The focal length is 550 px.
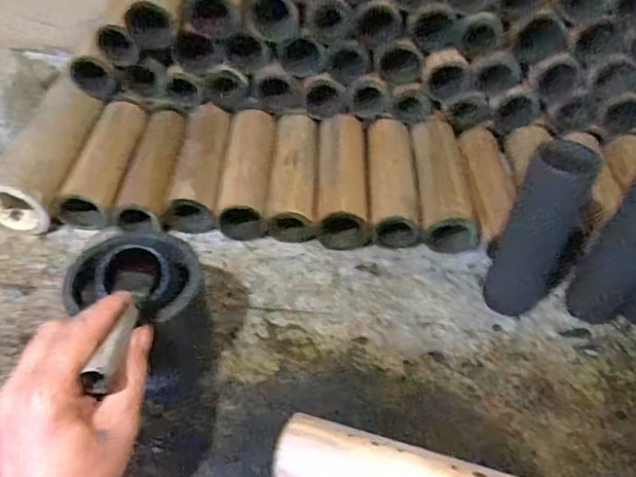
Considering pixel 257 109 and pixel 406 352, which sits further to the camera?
pixel 257 109

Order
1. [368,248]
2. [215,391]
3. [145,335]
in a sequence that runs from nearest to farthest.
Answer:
[145,335]
[215,391]
[368,248]

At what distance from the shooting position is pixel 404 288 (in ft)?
1.829

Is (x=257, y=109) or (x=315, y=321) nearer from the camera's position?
(x=315, y=321)

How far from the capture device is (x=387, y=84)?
65.2 centimetres

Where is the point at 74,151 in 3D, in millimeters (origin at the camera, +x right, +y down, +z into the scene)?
(-270, -97, 613)

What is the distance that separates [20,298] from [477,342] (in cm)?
43.3

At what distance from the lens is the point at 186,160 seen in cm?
62.0

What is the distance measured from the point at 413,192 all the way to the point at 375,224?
6.7cm

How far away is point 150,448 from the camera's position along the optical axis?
425mm

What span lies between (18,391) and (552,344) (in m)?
0.442

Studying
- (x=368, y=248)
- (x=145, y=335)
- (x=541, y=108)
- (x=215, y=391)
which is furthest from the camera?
(x=541, y=108)

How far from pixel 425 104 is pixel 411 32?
89 millimetres

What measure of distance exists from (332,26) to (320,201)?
0.646 ft

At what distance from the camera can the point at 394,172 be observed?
2.071 ft

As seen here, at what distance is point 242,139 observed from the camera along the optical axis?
64.7 cm

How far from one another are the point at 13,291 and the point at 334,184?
0.337m

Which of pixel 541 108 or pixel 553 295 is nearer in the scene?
pixel 553 295

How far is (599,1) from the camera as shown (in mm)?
570

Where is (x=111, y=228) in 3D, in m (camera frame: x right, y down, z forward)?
(-0.213, -0.011, 0.571)

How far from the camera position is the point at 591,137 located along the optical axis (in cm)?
67.5

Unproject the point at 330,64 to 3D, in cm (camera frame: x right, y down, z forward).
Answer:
(1.5, -20.3, 64.5)

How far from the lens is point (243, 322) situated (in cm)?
51.9
